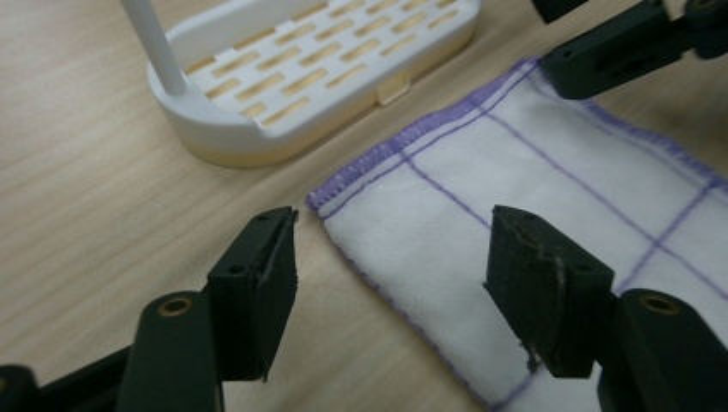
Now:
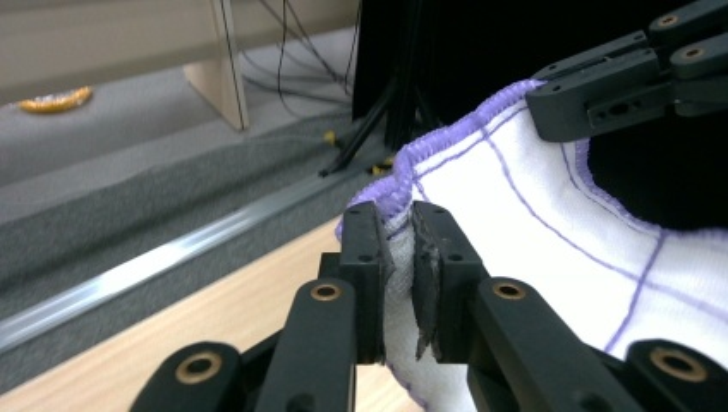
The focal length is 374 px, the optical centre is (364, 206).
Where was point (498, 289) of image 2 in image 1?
on the gripper
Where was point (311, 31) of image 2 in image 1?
out of view
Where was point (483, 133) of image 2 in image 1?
moved
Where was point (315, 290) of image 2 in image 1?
on the gripper
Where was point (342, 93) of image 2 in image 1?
out of view
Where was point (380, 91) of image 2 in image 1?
out of view
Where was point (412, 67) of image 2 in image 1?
out of view
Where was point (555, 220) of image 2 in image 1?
moved
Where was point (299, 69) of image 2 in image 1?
out of view
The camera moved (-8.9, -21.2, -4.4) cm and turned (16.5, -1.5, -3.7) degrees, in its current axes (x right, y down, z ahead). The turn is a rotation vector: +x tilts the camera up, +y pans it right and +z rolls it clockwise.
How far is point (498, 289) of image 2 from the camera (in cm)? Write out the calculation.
In image 1: it moves with the camera, so can't triangulate
Estimated depth ≈ 6.8 cm
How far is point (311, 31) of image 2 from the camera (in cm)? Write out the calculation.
In image 1: out of view, so can't triangulate
Estimated depth ≈ 148.6 cm
